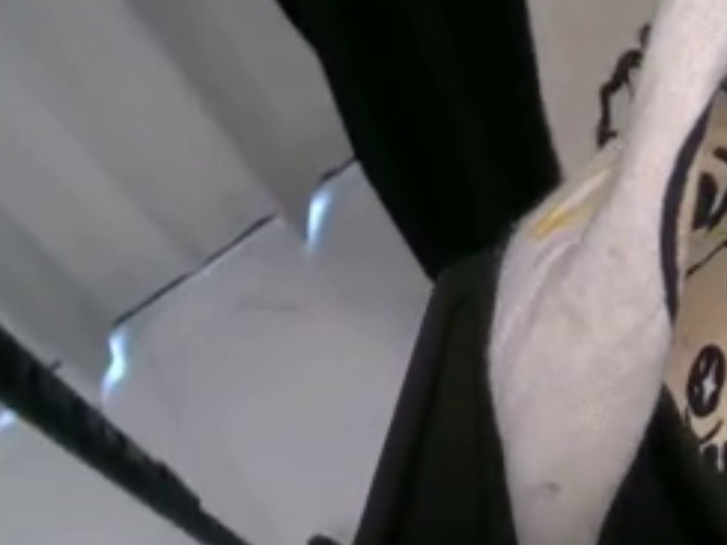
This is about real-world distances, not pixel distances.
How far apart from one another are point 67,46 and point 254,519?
0.682m

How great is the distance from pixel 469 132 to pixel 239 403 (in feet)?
2.692

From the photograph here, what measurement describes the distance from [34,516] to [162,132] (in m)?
0.613

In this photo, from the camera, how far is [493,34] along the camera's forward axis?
675 mm

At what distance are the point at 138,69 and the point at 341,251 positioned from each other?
1.406 feet

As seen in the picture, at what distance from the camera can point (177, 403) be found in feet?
4.964

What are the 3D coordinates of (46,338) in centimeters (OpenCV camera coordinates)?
(-47.9, 10.3, 150.2)

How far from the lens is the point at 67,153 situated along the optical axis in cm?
138.7

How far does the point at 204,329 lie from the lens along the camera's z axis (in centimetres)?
158.1

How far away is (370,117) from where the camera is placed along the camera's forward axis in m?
0.782

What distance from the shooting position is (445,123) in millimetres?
771

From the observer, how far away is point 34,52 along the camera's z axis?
1.271 m

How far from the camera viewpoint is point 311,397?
1429 millimetres

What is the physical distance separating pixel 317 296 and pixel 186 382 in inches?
9.69

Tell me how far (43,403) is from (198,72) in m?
0.829

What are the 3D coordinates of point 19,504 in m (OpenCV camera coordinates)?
(-0.526, 0.361, 1.508)

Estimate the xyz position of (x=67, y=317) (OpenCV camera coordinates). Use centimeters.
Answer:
(-45.4, 7.2, 152.5)

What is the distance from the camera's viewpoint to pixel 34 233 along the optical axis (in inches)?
56.75
